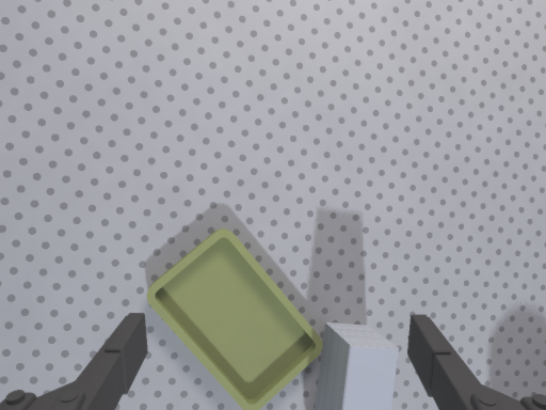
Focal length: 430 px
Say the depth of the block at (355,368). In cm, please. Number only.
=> 30.7
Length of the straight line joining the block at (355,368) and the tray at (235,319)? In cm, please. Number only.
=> 10.1
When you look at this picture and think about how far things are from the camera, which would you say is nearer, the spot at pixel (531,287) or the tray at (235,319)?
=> tray at (235,319)
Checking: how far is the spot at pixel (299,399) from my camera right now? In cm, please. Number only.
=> 36.0
